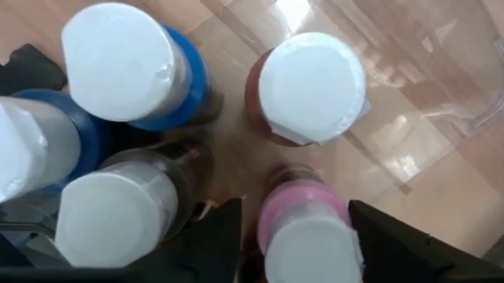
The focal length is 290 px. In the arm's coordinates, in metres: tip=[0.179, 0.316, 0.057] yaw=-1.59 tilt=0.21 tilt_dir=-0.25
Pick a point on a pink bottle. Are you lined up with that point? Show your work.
Pink bottle: pixel (308, 245)
Where the gripper would land: (295, 210)
Offset right in the image ~ -0.002 m
Offset up in the image ~ 0.003 m
Image right, in the arm's axes = (cos(yaw), sin(yaw)) = (cos(-1.59), sin(-1.59)) = (-0.019, -1.000)
Image up, in the arm's axes = (-sin(yaw), cos(yaw)) = (1.000, -0.019)
Move = offset right * image right + offset up * image up = -0.002 * (-0.019, -1.000) + 0.003 * (1.000, -0.019) = (0.003, 0.002) m
Goal = tip + move = (0.179, 0.316) + (0.003, 0.002) = (0.182, 0.318) m
Length of the move = sqrt(0.003**2 + 0.002**2) = 0.004 m
Lined up (within 0.02 m)? 0.004 < 0.02, so yes
